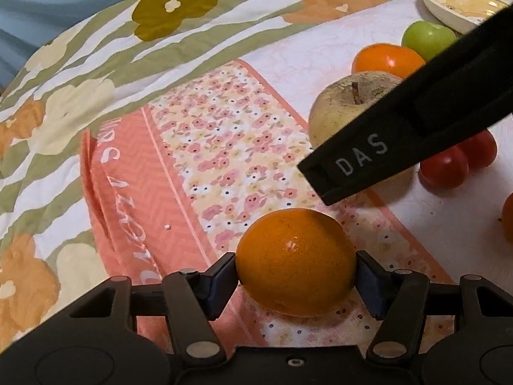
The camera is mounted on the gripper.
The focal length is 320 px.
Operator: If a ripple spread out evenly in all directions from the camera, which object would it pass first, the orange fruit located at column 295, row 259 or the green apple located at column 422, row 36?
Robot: The orange fruit.
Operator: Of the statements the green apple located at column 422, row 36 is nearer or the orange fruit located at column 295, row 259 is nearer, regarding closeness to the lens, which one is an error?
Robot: The green apple is nearer.
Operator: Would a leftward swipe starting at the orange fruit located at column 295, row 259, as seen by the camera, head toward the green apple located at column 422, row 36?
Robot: No.
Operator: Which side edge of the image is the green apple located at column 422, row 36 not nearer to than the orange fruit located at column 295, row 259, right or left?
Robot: Left.
